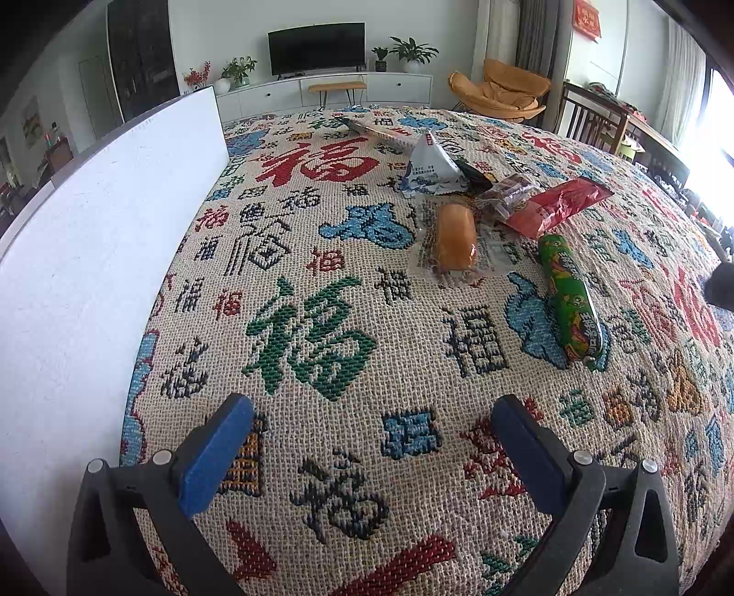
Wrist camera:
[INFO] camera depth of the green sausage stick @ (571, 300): 12.2 centimetres
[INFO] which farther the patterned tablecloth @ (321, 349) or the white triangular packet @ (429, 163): The white triangular packet
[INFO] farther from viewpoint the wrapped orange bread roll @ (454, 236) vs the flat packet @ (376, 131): The flat packet
